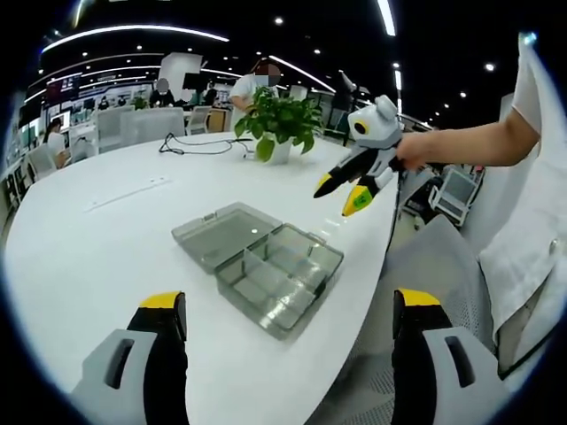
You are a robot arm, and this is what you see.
Input: How far does the spot at x=267, y=112 lie from the point of view of this shot? Roughly is fine.
Output: 64 centimetres
Input: Which has more distance from the camera: the spot at x=405, y=212 or the spot at x=289, y=352?
Output: The spot at x=405, y=212
Input: Find which of the spot at x=242, y=159 and the spot at x=295, y=313 lies farther from the camera.
Output: The spot at x=242, y=159
Input: Which is further into the scene, the spot at x=274, y=312 or the spot at x=354, y=220?
Output: The spot at x=354, y=220
Input: What's the straight distance from the spot at x=274, y=312 over to the spot at x=295, y=313? Roughly is fine.
Output: 3 centimetres
Input: I'd like to know the distance between the spot at x=354, y=220 and the spot at x=242, y=159. Roughly is fine.
Output: 50 centimetres
